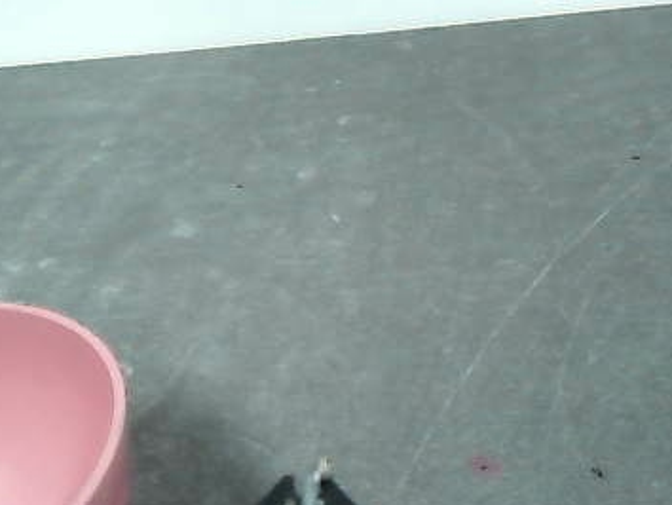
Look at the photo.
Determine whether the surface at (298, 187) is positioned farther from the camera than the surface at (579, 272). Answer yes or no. yes
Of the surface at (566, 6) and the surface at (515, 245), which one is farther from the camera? That's the surface at (566, 6).
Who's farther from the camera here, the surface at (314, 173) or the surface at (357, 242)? Probably the surface at (314, 173).
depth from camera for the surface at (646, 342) 0.343 m or so.
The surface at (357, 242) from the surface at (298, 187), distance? Approximately 0.080 m.
